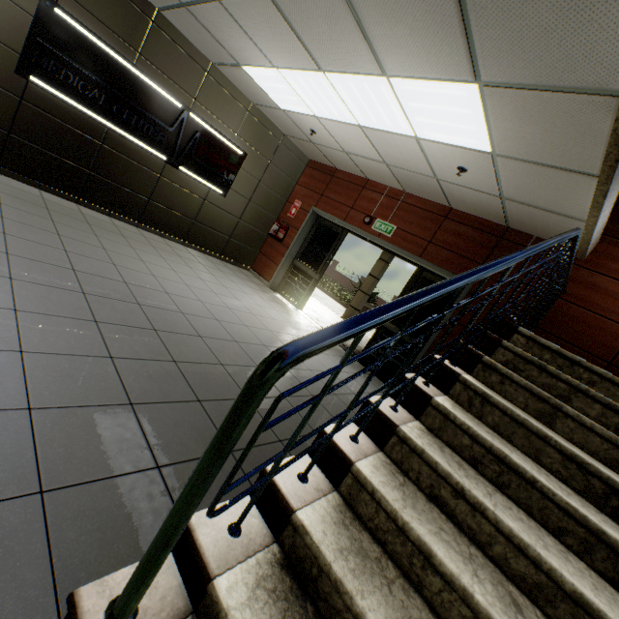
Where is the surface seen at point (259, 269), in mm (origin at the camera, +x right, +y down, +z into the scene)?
(-1324, -1067, 8227)

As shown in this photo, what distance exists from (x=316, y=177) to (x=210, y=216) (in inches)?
109

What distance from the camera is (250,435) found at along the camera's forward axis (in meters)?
2.32

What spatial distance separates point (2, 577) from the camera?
1014 millimetres

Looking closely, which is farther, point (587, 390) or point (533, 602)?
point (587, 390)

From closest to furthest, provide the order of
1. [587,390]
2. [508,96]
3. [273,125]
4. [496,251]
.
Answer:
[587,390] < [508,96] < [496,251] < [273,125]

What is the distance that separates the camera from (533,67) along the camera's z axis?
85.8 inches

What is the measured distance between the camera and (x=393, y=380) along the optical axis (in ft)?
4.94

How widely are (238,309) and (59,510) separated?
12.2 ft

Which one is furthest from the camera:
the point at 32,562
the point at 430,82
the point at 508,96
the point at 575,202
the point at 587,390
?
the point at 575,202

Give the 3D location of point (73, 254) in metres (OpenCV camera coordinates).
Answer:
(-2.64, -0.61, 3.46)

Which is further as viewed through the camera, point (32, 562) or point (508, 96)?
point (508, 96)

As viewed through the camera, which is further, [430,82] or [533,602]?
[430,82]

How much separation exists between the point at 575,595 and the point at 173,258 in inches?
232

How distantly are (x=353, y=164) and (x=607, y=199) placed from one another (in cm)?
435

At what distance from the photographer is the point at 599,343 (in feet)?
13.3

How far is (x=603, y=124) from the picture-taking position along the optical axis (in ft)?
7.51

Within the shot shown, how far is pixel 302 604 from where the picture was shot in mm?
1087

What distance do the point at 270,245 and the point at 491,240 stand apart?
5.11 metres

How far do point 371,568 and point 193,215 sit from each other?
22.6 feet

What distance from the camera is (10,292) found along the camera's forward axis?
2305 millimetres

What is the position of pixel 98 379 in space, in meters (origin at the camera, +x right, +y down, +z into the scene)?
(-1.37, 0.45, 2.01)

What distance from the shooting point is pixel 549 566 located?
3.84 feet
